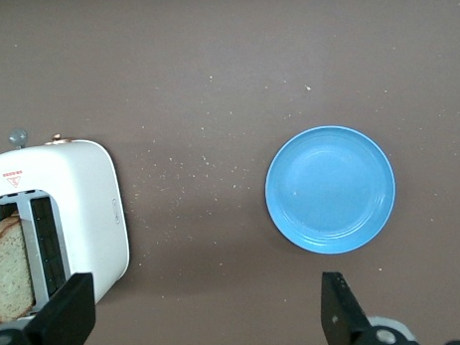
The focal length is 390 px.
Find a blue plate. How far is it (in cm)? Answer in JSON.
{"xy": [331, 185], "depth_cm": 60.5}
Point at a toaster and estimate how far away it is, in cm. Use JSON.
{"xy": [59, 184], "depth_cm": 45.8}
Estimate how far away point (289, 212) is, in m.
0.607
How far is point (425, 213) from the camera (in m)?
0.610
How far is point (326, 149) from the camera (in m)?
0.602
